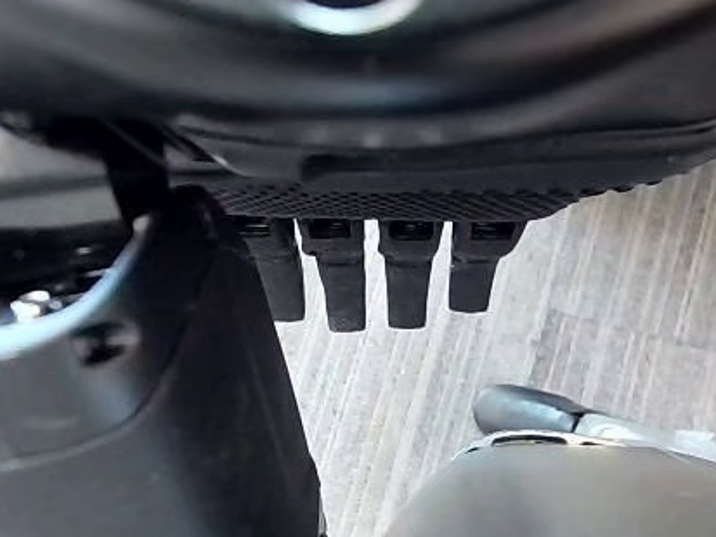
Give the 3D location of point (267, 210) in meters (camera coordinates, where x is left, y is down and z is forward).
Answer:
(0.016, -0.010, 0.094)

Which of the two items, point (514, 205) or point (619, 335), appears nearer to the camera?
point (514, 205)

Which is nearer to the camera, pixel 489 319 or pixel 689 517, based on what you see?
pixel 689 517

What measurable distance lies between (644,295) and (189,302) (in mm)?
615

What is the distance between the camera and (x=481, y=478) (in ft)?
0.423

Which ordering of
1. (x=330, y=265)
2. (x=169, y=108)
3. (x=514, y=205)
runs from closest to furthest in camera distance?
(x=169, y=108) < (x=514, y=205) < (x=330, y=265)

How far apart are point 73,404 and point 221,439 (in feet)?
0.057

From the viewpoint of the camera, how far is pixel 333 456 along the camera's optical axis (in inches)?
25.66

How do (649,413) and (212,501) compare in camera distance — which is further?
(649,413)

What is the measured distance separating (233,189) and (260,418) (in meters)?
0.037

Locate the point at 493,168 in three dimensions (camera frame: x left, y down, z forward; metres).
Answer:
(-0.019, -0.014, 0.071)

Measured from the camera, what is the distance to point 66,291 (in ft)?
0.199

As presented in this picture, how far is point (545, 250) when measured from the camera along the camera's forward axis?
1.979ft

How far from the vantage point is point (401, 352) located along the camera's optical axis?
63.6 cm

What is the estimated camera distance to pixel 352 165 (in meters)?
0.067

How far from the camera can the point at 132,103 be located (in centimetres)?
5.3

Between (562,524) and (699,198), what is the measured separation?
581mm

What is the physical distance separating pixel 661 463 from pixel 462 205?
0.305ft

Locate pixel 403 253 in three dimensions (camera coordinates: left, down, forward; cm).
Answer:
(-1.2, -0.4, 13.9)

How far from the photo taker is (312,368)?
67.1 centimetres

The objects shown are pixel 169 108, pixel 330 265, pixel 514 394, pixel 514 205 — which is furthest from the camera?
pixel 514 394

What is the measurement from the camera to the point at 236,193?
87 mm

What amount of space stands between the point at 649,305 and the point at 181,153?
613 mm
